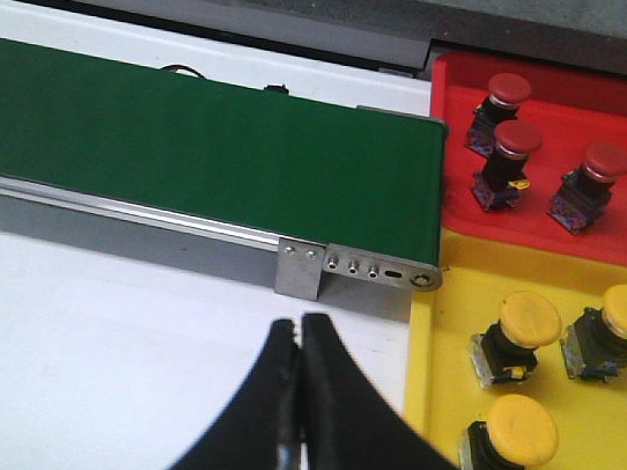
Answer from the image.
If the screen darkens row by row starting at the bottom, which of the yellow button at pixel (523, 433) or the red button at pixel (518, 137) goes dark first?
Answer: the yellow button
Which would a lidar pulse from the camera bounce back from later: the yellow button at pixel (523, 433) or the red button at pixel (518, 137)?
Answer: the red button
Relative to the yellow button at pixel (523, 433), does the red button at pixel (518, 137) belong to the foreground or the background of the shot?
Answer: the background
